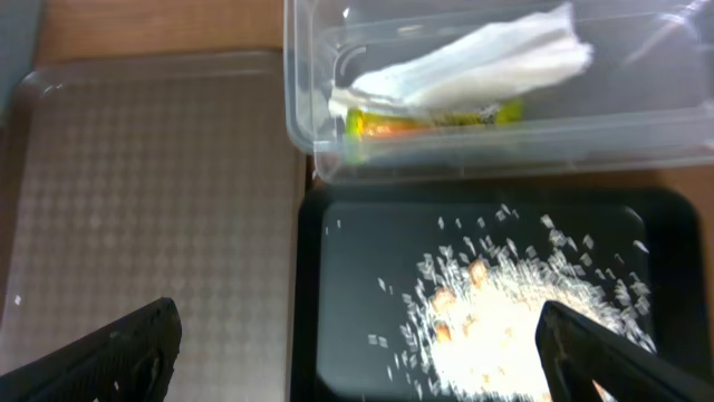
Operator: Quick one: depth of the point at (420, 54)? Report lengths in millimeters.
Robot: 306 mm
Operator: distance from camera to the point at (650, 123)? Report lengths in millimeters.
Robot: 191 mm
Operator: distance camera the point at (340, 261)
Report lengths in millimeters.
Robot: 300 mm
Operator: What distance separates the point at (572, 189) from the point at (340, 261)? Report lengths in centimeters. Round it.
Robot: 19 cm
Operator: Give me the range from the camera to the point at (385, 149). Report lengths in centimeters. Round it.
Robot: 25 cm
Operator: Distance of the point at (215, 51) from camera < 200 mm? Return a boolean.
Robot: false
